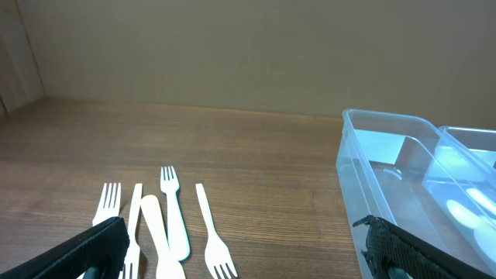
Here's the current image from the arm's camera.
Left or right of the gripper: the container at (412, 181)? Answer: Right
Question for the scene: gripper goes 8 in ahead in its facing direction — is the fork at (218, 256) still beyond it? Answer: No
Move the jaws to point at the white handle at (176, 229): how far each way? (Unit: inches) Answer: Left: 3.3 in, then down: 5.9 in
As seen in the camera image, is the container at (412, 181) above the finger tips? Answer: Yes
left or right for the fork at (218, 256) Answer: Left
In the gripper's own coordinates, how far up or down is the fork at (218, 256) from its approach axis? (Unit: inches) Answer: Down: 6.2 in
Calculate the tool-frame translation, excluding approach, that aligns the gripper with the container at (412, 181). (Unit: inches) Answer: Right: 10.6 in, then down: 6.7 in
